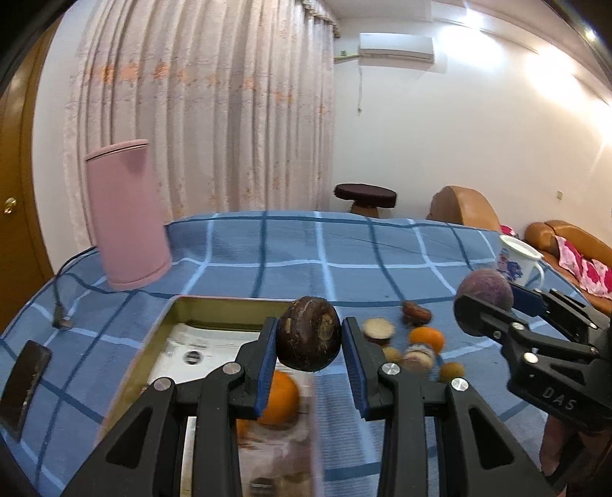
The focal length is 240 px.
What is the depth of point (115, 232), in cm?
26.0
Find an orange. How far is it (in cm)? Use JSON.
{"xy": [281, 398], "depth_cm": 14.9}
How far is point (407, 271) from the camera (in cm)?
39.0
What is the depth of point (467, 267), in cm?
40.8
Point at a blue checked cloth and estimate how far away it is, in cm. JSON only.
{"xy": [344, 249], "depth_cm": 42.2}
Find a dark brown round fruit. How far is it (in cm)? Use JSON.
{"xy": [309, 338], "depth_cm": 10.0}
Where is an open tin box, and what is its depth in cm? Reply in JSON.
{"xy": [180, 325], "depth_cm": 23.7}
